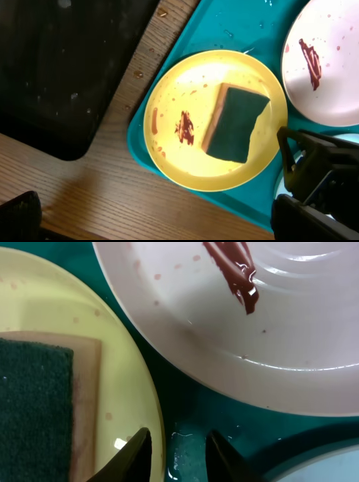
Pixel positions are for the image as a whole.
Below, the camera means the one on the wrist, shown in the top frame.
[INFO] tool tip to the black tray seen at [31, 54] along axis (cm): 22
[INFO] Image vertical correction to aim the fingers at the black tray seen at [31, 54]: up
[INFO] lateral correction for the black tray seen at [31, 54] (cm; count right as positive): -15
